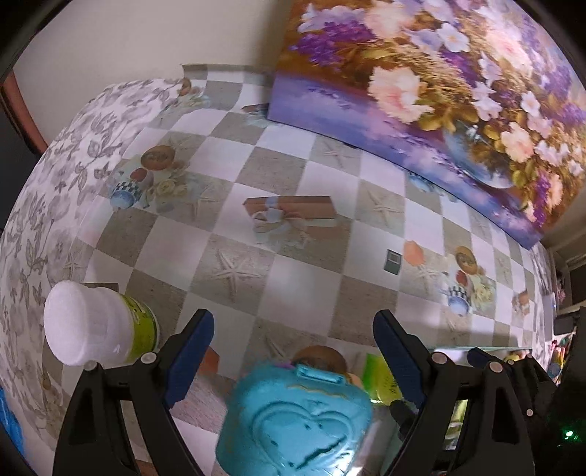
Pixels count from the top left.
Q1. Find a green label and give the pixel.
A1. [141, 327]

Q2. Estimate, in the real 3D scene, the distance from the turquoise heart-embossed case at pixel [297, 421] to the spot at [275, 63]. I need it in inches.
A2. 15.1

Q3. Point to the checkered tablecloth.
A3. [293, 275]

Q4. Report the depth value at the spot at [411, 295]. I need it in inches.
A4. 8.6

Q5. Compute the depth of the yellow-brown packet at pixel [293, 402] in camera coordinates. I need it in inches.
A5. Not in the image

